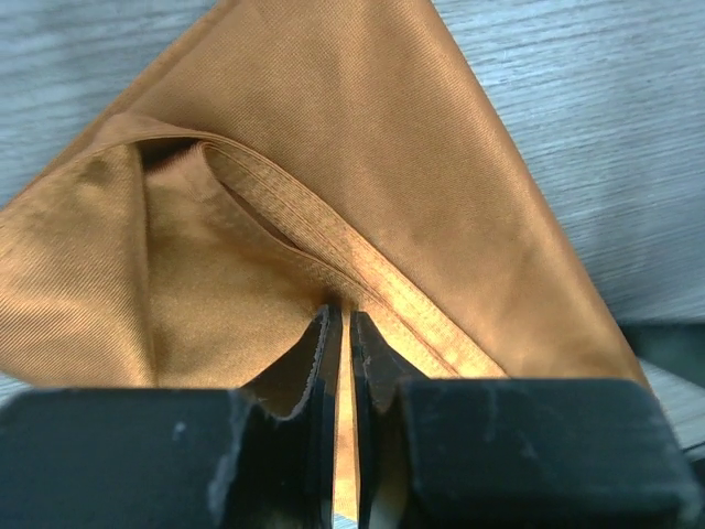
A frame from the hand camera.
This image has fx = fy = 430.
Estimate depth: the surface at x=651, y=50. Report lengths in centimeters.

14.2 centimeters or so.

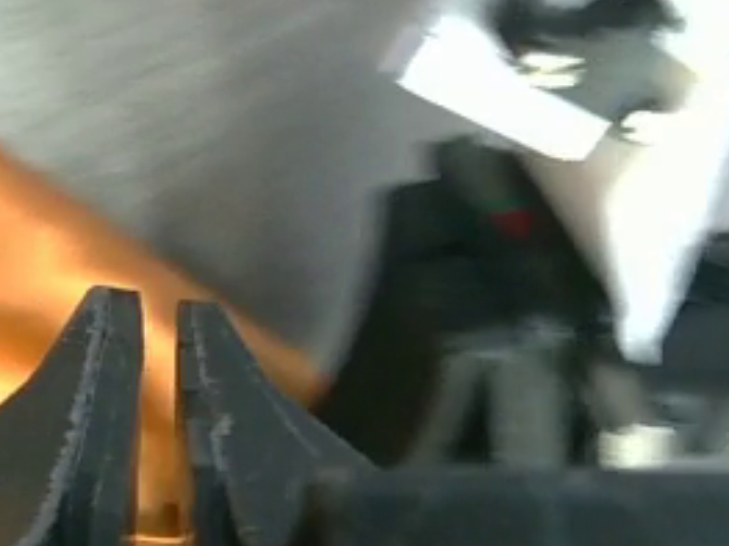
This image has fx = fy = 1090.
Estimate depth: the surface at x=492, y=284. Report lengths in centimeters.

19.1 centimeters or so.

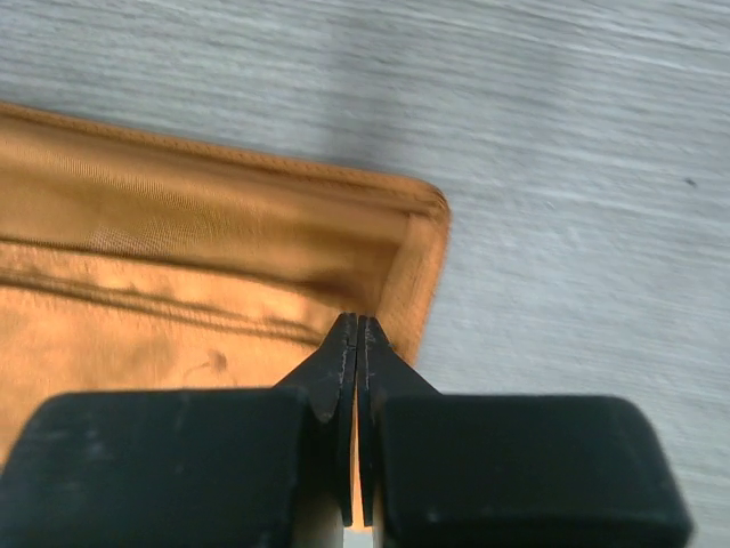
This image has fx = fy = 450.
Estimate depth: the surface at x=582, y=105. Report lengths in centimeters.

14.3 centimeters or so.

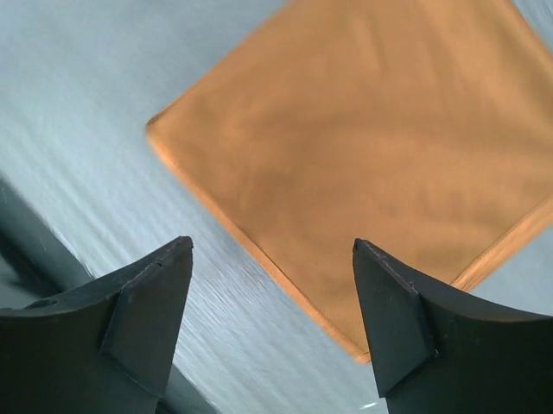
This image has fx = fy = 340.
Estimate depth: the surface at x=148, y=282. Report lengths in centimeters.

9.8 centimeters or so.

